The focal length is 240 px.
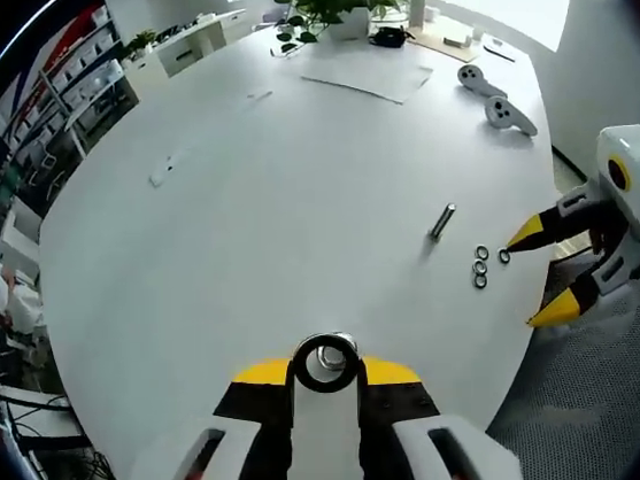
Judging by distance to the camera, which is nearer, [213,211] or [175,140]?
[213,211]

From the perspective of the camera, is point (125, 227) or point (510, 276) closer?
point (510, 276)

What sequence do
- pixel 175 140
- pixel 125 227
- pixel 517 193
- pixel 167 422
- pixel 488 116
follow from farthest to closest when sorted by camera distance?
1. pixel 175 140
2. pixel 488 116
3. pixel 125 227
4. pixel 517 193
5. pixel 167 422

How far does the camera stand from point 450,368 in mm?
190

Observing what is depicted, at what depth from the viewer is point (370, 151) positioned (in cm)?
32.4

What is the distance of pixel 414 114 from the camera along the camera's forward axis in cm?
36.2

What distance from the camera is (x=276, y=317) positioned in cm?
23.3

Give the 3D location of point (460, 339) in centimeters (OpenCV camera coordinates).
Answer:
(14.3, 9.9, 20.2)

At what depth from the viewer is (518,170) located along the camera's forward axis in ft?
0.963

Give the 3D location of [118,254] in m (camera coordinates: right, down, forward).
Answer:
(-0.329, 0.018, 0.296)

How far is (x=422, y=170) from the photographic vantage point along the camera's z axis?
301mm

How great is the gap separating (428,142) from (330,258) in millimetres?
240

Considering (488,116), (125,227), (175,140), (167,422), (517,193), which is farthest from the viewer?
(175,140)

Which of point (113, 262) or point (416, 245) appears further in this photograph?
point (113, 262)

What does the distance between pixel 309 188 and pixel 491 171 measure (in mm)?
277

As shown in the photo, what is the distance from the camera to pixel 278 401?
0.223 ft

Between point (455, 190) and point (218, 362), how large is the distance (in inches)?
13.91

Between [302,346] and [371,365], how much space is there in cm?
4.6

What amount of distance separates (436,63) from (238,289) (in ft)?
2.355

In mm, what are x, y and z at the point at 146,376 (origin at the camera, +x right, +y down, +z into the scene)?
(-219, 166, 209)

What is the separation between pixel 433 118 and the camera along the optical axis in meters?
0.355

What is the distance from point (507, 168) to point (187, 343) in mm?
517

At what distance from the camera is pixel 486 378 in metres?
0.178
